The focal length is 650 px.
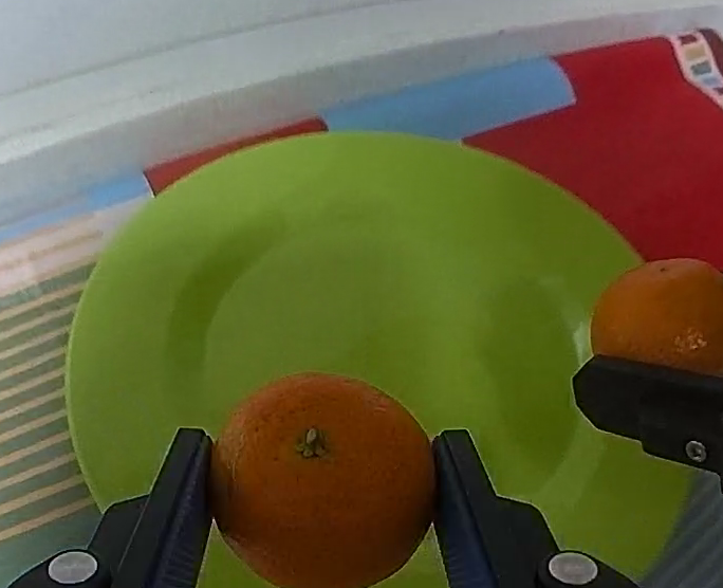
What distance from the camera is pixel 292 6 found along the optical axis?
0.874ft

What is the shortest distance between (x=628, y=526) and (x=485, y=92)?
0.234 m

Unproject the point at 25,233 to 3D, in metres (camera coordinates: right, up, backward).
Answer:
(-0.134, 0.024, -0.234)

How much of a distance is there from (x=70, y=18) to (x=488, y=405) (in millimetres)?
210

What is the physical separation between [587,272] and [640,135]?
0.143 metres

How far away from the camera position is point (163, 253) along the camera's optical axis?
231 millimetres

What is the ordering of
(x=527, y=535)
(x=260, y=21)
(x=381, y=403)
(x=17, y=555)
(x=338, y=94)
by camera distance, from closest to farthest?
(x=527, y=535), (x=381, y=403), (x=17, y=555), (x=260, y=21), (x=338, y=94)

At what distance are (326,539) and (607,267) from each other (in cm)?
19.4

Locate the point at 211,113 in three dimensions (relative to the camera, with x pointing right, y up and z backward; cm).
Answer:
(-6.3, 7.7, -26.5)

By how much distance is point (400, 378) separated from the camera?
223 millimetres

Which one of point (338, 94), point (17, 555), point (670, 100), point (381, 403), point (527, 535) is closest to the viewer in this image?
point (527, 535)

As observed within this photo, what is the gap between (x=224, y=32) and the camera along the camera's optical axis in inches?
10.15

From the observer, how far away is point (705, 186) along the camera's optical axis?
0.326m

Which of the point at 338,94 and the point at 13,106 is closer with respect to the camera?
the point at 13,106

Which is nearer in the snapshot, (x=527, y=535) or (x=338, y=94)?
(x=527, y=535)

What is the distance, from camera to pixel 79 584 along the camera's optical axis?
6.9cm

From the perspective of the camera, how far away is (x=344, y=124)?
29.5cm

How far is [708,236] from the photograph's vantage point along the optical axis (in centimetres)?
29.9

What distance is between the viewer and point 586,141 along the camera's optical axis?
0.330 meters

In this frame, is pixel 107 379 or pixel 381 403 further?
pixel 107 379

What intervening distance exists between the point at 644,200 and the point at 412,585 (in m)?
0.230

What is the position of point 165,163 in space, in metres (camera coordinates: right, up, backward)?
(-0.083, 0.056, -0.265)
